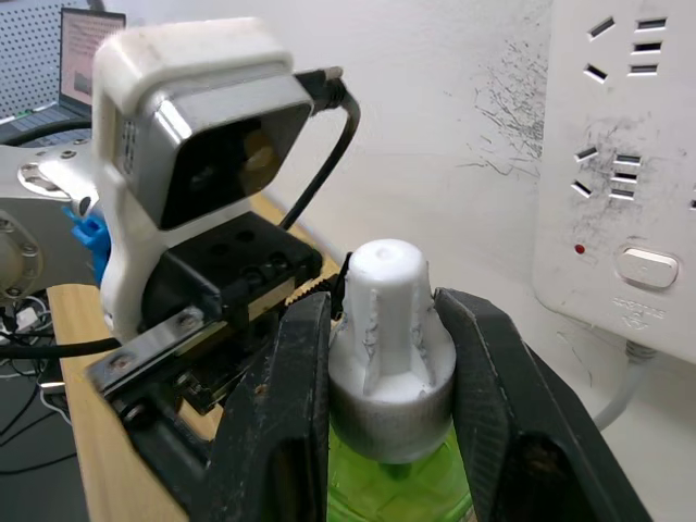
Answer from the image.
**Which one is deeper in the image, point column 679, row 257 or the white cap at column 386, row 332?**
point column 679, row 257

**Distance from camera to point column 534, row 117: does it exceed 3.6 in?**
yes

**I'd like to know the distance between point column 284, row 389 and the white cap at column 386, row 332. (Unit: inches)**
0.8

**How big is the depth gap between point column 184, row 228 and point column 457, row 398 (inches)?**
1.8

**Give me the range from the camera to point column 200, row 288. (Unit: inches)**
4.8

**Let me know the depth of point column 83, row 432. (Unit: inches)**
13.6

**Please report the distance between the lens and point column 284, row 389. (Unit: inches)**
2.6

